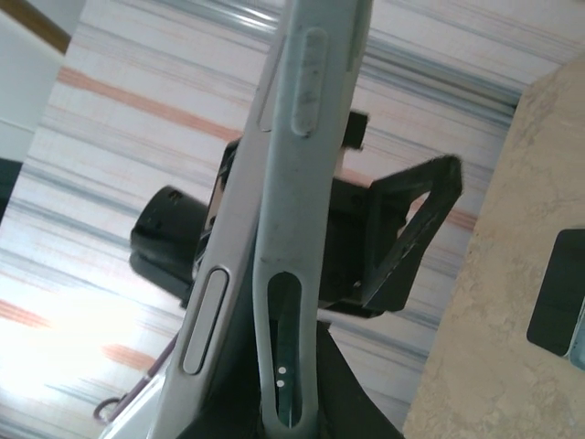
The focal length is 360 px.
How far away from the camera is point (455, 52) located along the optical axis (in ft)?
2.186

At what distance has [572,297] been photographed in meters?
0.395

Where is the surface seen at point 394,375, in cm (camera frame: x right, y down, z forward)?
(22.0, 33.5, 75.8)

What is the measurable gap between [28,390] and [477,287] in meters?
0.934

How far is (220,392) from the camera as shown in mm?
67

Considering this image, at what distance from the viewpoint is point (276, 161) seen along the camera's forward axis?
0.065 m

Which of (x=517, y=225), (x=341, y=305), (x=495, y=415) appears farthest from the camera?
(x=517, y=225)

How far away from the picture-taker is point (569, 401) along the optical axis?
0.364 meters

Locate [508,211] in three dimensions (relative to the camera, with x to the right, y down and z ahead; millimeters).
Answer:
(363, -9, 595)

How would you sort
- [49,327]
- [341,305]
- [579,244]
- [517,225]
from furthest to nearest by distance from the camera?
[49,327] → [517,225] → [579,244] → [341,305]

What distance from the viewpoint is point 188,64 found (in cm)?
77.5

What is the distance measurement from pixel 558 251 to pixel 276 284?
502 millimetres

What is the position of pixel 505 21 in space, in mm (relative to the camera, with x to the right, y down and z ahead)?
(331, -300, 548)

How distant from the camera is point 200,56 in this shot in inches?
30.50

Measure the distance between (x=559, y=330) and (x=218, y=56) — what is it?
75.6 cm

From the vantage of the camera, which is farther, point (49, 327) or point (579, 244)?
point (49, 327)

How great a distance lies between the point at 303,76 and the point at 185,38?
82.9cm

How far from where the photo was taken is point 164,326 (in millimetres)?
770

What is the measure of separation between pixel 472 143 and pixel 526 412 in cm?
52.7

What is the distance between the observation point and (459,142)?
759 mm

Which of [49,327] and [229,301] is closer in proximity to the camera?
[229,301]

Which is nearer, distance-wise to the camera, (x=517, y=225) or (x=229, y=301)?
(x=229, y=301)

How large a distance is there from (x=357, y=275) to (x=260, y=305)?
0.118 meters
